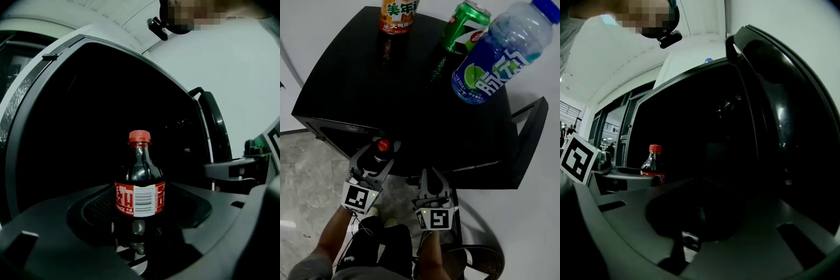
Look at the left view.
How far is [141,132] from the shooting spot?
0.098 metres

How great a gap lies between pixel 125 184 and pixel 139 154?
0.034 metres

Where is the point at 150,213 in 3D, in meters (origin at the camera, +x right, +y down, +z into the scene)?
(0.010, 0.072, 0.064)

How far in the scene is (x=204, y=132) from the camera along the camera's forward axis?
0.216 m

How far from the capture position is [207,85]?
512 millimetres

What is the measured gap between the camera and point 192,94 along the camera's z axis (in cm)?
22.6

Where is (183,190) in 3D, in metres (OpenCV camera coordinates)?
(0.038, 0.044, 0.061)

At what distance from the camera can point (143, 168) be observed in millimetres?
81

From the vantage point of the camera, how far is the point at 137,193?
2.68 inches

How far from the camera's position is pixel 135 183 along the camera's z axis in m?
0.071

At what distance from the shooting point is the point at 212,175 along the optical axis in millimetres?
117

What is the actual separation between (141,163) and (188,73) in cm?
99.8

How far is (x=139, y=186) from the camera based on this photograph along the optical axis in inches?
2.74

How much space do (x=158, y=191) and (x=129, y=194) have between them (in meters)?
0.028

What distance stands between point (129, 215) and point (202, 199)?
0.068 m

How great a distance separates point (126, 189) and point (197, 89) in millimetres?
328

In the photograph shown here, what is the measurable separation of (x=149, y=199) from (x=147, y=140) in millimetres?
63

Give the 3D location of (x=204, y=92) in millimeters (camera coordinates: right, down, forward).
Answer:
(215, -158, 212)
